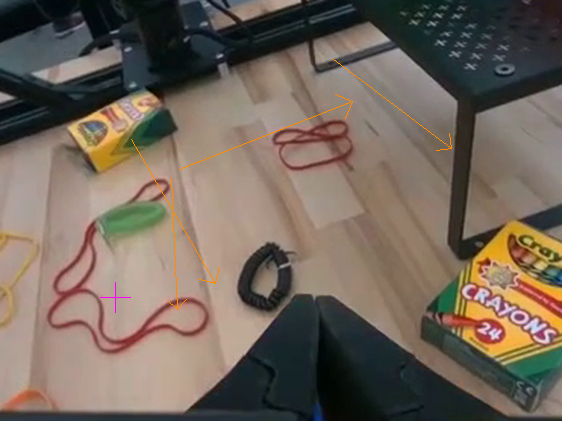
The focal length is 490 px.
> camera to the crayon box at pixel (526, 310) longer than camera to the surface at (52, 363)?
no
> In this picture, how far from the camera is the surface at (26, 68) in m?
0.763m
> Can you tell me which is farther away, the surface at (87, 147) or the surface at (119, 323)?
the surface at (87, 147)
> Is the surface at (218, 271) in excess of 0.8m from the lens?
no
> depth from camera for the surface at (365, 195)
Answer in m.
0.403m
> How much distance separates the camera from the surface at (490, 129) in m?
0.431m
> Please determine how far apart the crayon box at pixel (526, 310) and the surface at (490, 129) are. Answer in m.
0.207m
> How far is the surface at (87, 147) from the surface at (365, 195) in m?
0.286m
